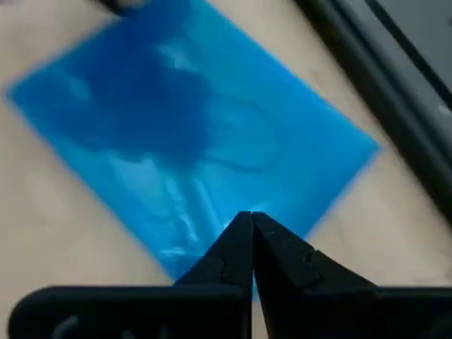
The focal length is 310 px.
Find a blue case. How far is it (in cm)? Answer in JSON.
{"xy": [200, 137], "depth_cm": 17.4}
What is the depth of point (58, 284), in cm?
14.5
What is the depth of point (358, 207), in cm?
17.5
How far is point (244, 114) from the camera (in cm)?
18.2
